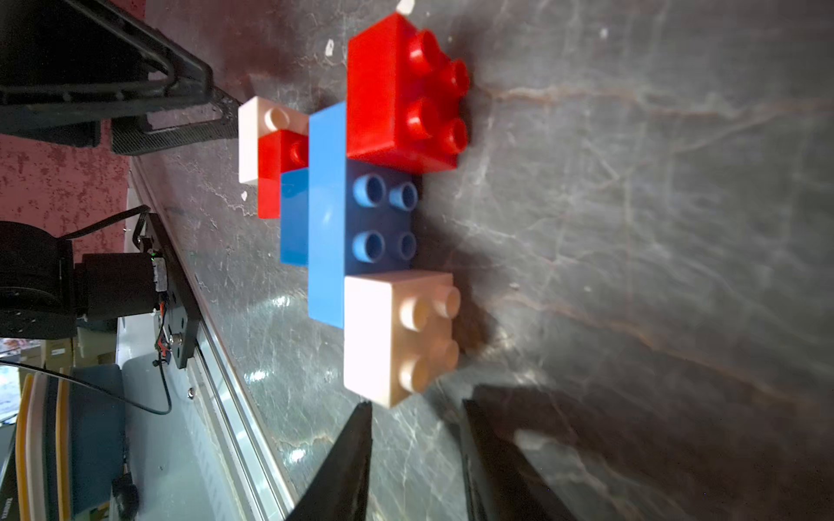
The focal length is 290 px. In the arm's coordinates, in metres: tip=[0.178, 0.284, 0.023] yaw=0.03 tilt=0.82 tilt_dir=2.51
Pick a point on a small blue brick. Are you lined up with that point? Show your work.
Small blue brick: pixel (296, 178)
Going straight down, the gripper lands at: (438, 407)
Offset right in the picture: about -0.040 m
Offset up in the picture: about 0.077 m
Picture right, in the arm's axes = (cos(yaw), sin(yaw)) = (cos(0.03), sin(0.03)) = (1.000, 0.030)
Picture up, in the arm's axes = (-sin(yaw), cos(yaw)) = (-0.030, 1.000)
Move = offset right * picture right + offset up * picture up = -0.040 * (1.000, 0.030) + 0.077 * (-0.030, 1.000) = (-0.042, 0.076) m
New position = tip + move = (0.178, 0.284) + (-0.042, 0.076) = (0.136, 0.360) m
Distance to move = sqrt((-0.042)^2 + 0.076^2) = 0.087 m
Lined up (within 0.02 m)? 0.087 >= 0.02, so no
